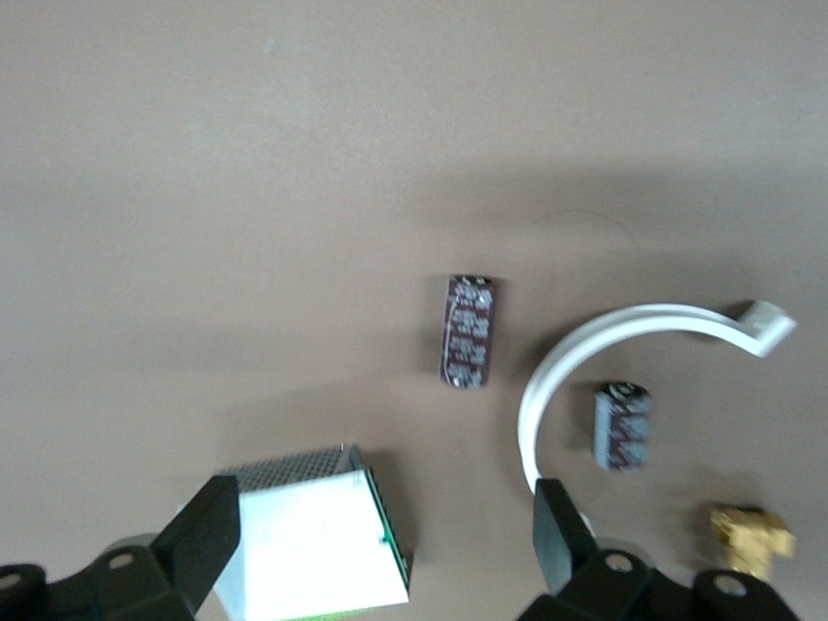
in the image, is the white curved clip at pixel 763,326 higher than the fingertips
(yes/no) yes
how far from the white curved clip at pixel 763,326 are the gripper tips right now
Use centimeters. approx. 23.3 cm
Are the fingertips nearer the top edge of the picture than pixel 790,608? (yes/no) yes
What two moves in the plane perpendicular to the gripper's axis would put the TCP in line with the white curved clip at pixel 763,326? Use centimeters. right 19.9 cm; up 4.7 cm
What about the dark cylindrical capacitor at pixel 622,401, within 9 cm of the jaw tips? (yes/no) no
